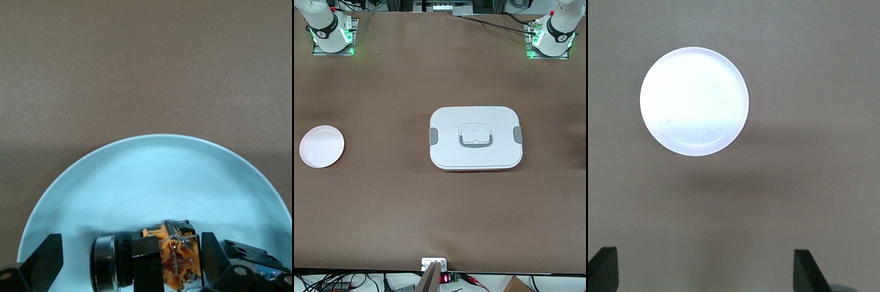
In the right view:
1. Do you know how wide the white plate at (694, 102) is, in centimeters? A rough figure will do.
Around 19 centimeters, I'd say.
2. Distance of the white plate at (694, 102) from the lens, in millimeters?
Roughly 523 millimeters.
